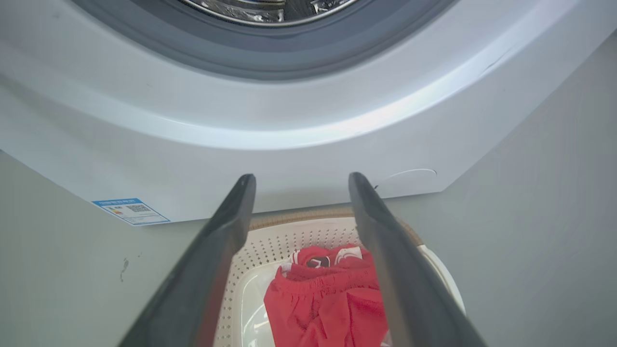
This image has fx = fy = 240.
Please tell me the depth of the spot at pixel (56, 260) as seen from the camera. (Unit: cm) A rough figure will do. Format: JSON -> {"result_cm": 43}
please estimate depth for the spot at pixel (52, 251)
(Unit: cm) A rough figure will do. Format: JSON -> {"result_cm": 44}
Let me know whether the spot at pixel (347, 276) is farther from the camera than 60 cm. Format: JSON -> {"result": false}
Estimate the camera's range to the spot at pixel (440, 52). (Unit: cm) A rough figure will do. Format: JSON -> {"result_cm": 22}
